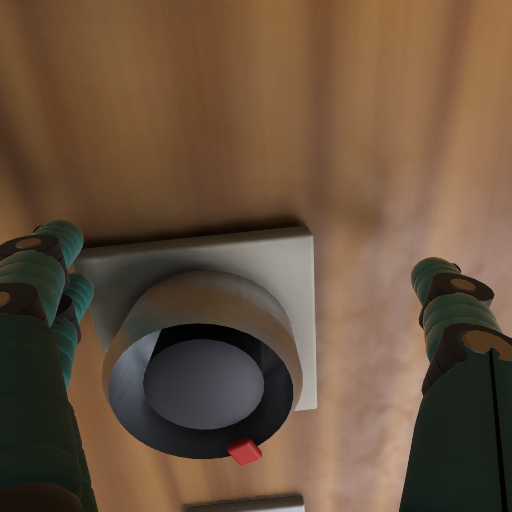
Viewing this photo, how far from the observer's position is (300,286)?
14.9cm

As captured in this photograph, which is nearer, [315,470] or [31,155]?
[31,155]

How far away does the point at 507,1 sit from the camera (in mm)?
119

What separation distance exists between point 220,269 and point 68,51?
4.10 inches

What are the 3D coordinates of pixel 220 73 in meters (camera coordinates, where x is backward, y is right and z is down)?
(-0.124, -0.014, -0.073)

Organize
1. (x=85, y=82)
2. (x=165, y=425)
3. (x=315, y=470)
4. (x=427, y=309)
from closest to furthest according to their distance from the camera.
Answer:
1. (x=427, y=309)
2. (x=85, y=82)
3. (x=165, y=425)
4. (x=315, y=470)

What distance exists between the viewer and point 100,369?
18.1 cm

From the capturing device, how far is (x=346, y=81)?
0.127 meters

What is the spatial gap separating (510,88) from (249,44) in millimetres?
111

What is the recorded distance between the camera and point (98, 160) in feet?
0.445

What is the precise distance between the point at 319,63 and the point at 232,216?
0.073 m

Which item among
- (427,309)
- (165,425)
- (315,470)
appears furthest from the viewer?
(315,470)

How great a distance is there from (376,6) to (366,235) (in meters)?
0.093

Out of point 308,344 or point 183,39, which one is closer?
point 183,39

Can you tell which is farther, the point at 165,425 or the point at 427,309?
the point at 165,425

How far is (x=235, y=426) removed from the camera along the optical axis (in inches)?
6.20

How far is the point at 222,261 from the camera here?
0.142 m

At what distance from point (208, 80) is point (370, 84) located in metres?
0.066

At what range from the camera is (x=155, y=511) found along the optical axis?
0.239 metres

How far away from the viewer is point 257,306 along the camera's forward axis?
128mm

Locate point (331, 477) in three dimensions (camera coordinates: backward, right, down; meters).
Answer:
(-0.231, 0.056, 0.164)

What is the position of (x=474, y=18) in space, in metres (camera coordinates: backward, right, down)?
(-0.120, 0.085, -0.092)

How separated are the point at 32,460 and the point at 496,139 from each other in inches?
7.31
